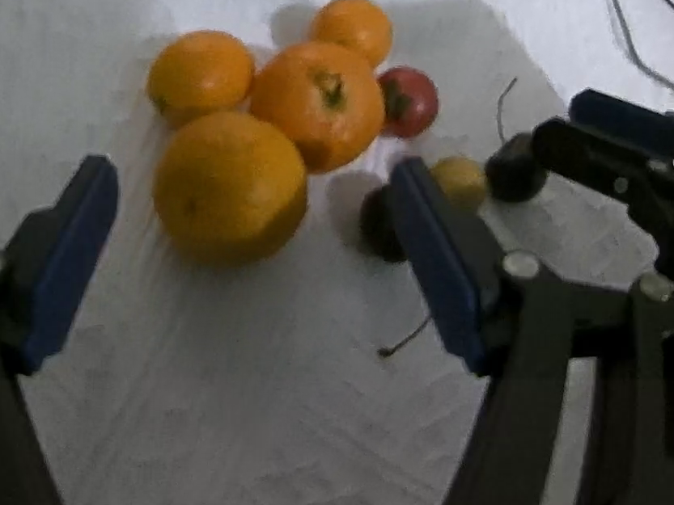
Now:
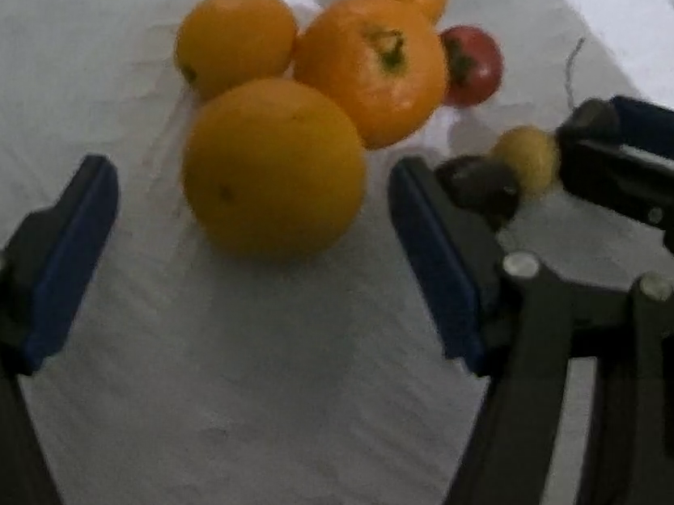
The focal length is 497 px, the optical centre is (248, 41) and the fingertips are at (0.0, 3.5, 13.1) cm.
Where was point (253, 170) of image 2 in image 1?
[214, 189]
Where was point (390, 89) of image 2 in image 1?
[331, 123]
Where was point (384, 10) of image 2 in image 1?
[330, 55]
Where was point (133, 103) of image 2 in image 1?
[112, 128]
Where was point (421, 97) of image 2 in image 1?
[359, 130]
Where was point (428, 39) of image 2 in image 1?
[367, 80]
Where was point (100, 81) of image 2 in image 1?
[84, 107]
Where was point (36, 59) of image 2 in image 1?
[29, 85]
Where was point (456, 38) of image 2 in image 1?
[394, 79]
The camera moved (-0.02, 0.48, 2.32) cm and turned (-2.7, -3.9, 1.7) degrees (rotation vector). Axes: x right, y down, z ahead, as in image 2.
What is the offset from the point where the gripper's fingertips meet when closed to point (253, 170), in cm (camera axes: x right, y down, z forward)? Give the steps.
Match in image 1: (214, 189)
Lens distortion: small
Corrected for the turn = (214, 189) rotated by (2.7, 3.9, -1.7) degrees = (252, 164)
Disparity in y = 164 - 170 = -6 px, too small to triangulate
Depth ≈ 9.6 cm
Right of the camera = (x - centre x) * depth / focal length = (253 - 248) * 9.6 / 497 = 0.1 cm
Down from the camera = (y - centre y) * depth / focal length = (170 - 41) * 9.6 / 497 = 2.5 cm
Offset = (right, down, depth) - fingertips = (0.1, 2.5, 9.6) - (0.0, 3.5, 13.1) = (0.1, -1.0, -3.5) cm
Between the fingers? maybe
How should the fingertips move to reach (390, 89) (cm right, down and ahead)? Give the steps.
Match in image 1: (331, 123)
Lens distortion: too large to triangulate
Depth ≈ 12.2 cm
Right of the camera = (x - centre x) * depth / focal length = (390 - 248) * 12.2 / 497 = 3.5 cm
Down from the camera = (y - centre y) * depth / focal length = (89 - 41) * 12.2 / 497 = 1.2 cm
Offset = (right, down, depth) - fingertips = (3.5, 1.2, 12.2) - (0.0, 3.5, 13.1) = (3.5, -2.3, -0.9) cm
Between the fingers? no
